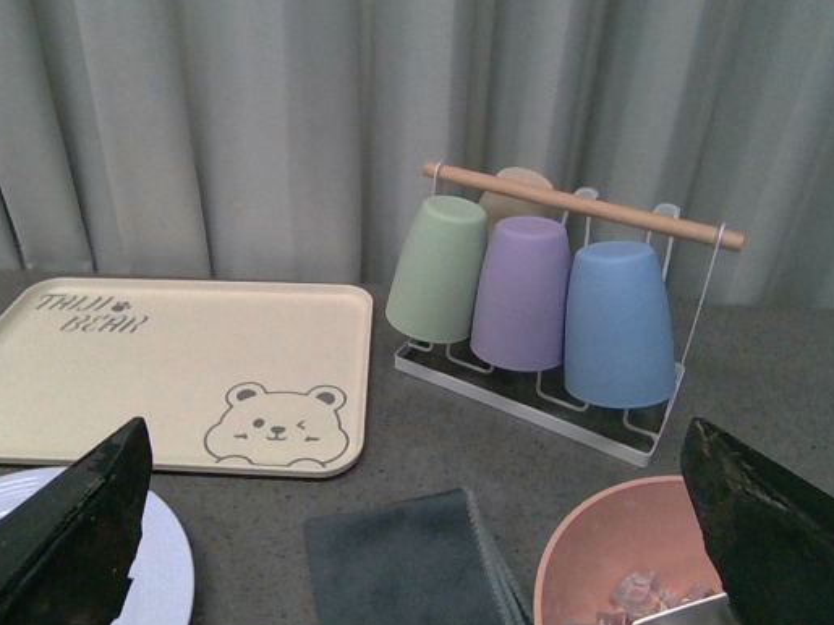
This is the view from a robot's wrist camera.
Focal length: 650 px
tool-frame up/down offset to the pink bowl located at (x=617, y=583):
Down by 260 millimeters.
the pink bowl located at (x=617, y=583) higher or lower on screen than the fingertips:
Lower.
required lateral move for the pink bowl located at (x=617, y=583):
Right.
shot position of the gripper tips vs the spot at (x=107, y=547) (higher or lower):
Higher.
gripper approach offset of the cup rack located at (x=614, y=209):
384 millimeters.
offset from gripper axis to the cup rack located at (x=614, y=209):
Right by 194 millimeters, down by 125 millimeters.
